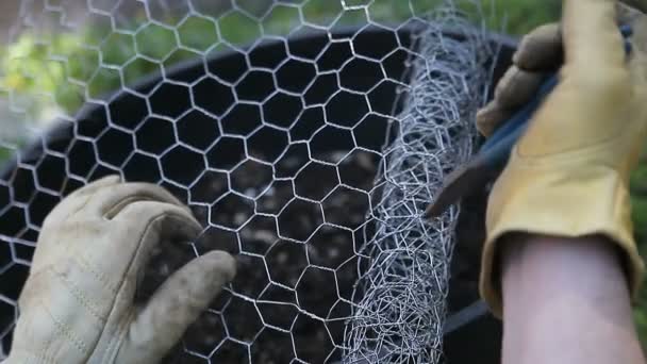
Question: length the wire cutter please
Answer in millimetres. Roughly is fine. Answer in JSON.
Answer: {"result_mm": 180}

